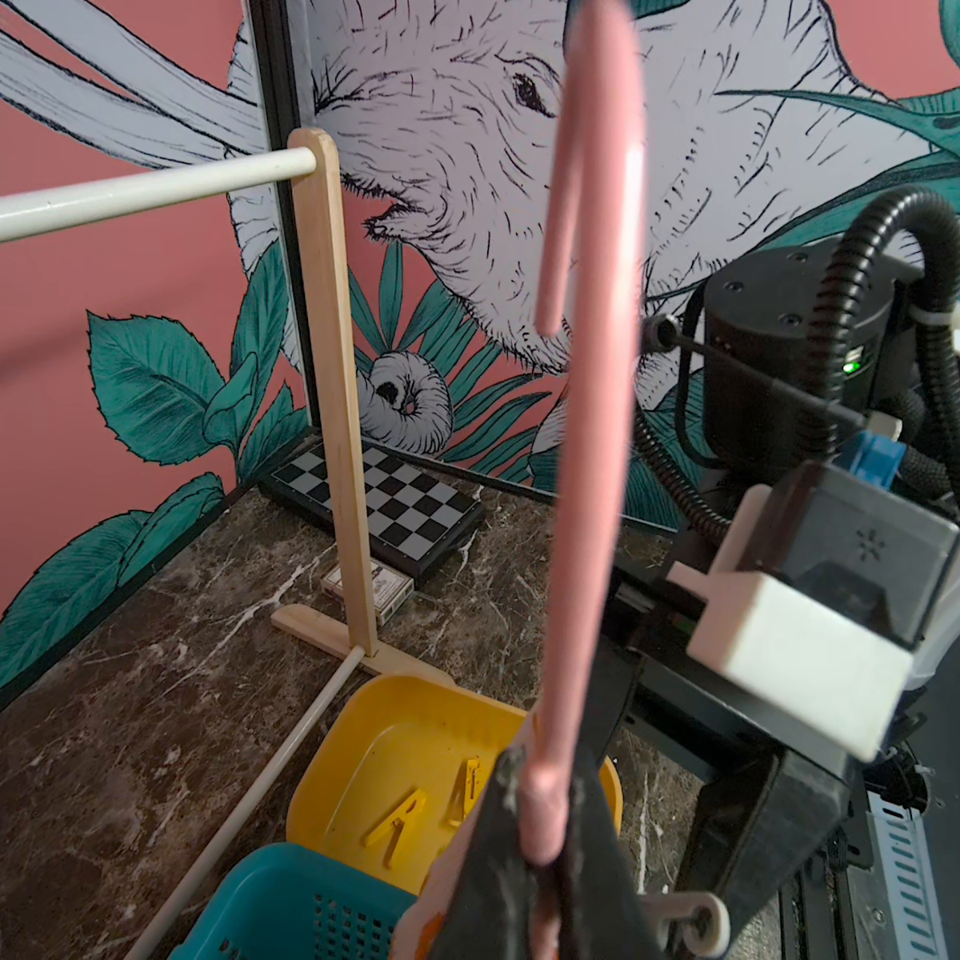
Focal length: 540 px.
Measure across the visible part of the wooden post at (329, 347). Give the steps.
True size ~ 43.1 cm
Opposite edges: (311, 129), (354, 643)
Size in pixels = sqrt((354 - 311)**2 + (643 - 129)**2) = 516 px
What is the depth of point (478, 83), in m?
0.63
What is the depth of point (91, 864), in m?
0.42
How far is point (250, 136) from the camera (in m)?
0.67
